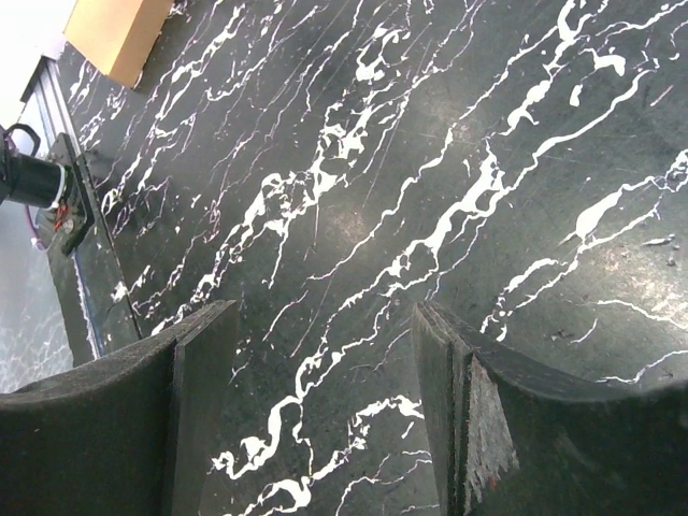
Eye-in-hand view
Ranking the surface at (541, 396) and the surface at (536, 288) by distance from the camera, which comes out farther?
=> the surface at (536, 288)
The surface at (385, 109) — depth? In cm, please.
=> about 28.3 cm
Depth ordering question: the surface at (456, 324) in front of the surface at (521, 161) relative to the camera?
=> yep
